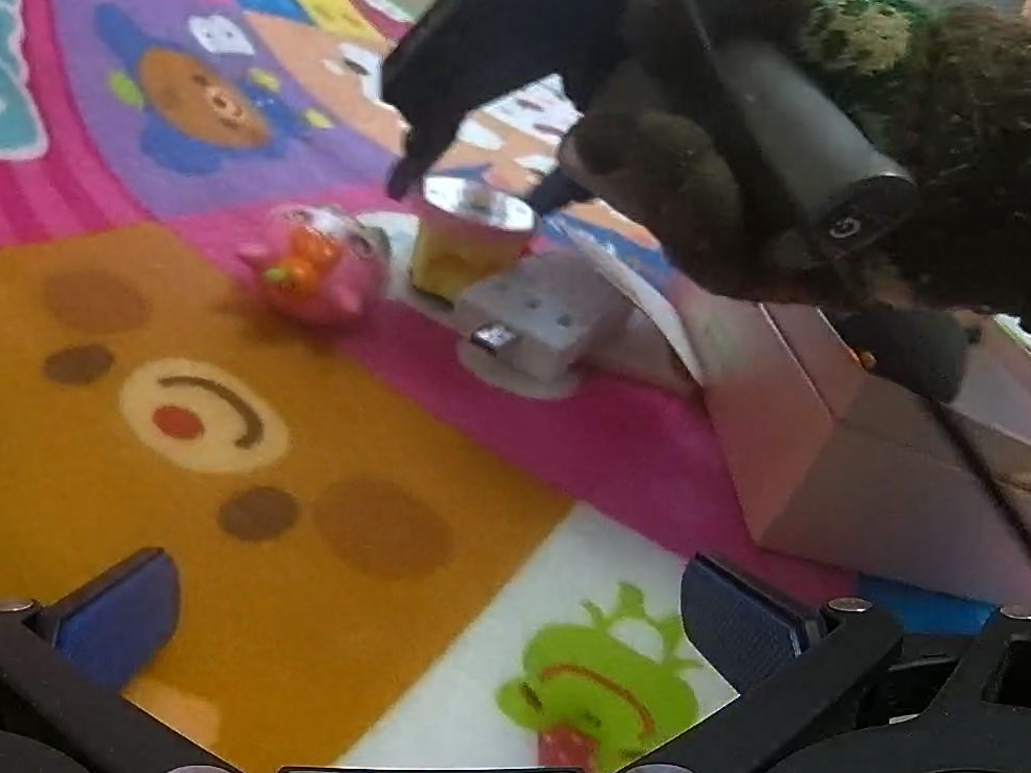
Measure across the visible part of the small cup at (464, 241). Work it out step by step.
True span ≈ 4.2 cm
Edges: (418, 234), (525, 252)
Apparent span = √((525 - 418)² + (252 - 234)²) = 109 px
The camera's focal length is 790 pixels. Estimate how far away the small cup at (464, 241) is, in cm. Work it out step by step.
Depth = focal length × true span / apparent span = 790 × 4.2 / 109 = 30.4 cm
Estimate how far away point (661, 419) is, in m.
0.283
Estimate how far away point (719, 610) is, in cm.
11.9
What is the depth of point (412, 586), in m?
0.181
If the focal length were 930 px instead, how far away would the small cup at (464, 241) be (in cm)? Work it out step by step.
Depth = focal length × true span / apparent span = 930 × 4.2 / 109 = 35.8 cm
